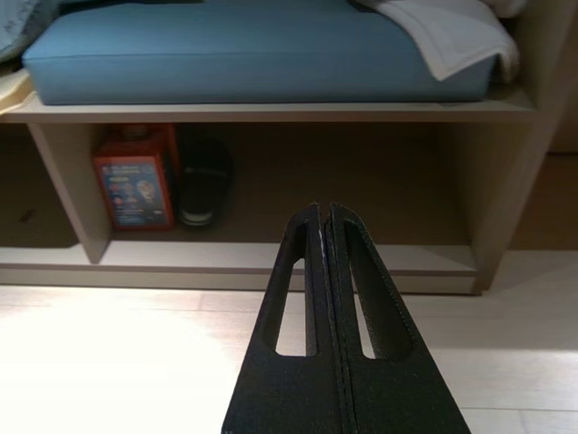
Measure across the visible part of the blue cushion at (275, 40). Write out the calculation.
Physical span ≈ 57.0 cm
Opposite edges: (35, 43), (411, 39)
Apparent span = √((411 − 35)² + (43 − 39)²) = 376 px
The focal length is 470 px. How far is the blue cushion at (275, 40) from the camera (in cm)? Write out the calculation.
Distance = focal length × physical span / apparent span = 470 × 57.0 / 376 = 71.2 cm
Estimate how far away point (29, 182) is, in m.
1.172
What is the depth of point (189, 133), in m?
1.162
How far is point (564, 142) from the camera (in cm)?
125.5
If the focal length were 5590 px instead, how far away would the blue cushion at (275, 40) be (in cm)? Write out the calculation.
Distance = focal length × physical span / apparent span = 5590 × 57.0 / 376 = 847.4 cm
